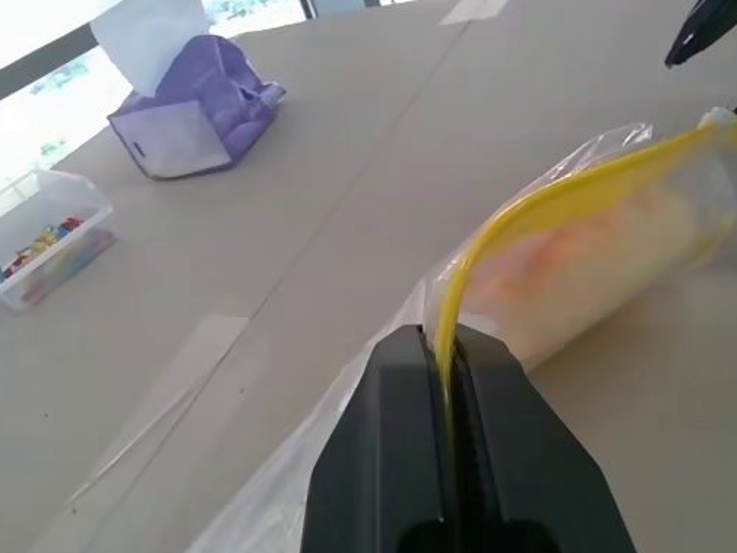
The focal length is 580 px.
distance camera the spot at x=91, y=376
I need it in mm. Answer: The range from the camera to the spot at x=91, y=376 is 306mm.
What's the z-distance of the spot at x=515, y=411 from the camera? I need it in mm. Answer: Seen from the camera, the spot at x=515, y=411 lies at a depth of 69mm.
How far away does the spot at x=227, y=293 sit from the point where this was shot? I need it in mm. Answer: In camera coordinates, the spot at x=227, y=293 has a depth of 325mm.
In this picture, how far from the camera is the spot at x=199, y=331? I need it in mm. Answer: The picture puts the spot at x=199, y=331 at a depth of 306mm.
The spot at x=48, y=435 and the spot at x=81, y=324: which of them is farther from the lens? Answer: Looking at the spot at x=48, y=435 and the spot at x=81, y=324, the one further back is the spot at x=81, y=324.
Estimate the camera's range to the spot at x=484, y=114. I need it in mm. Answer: From where the picture was taken, the spot at x=484, y=114 is about 389mm away.
